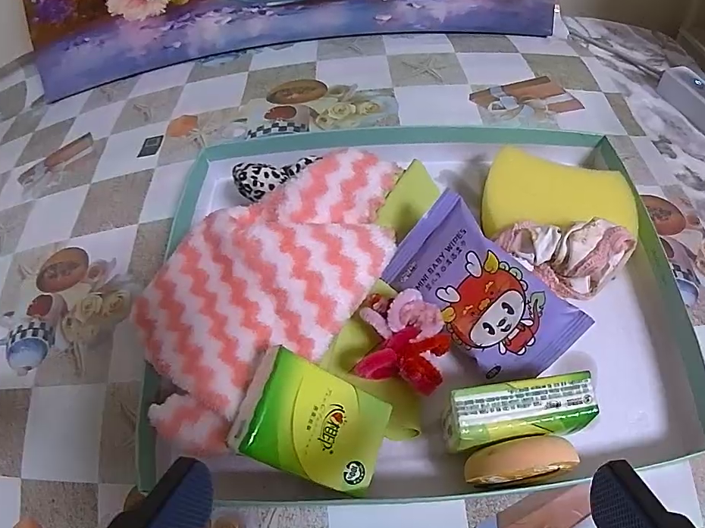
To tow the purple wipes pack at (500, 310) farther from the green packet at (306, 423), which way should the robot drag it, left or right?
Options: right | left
right
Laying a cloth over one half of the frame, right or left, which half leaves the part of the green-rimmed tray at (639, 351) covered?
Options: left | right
right
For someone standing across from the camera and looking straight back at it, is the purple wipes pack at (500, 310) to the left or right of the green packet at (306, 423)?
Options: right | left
left
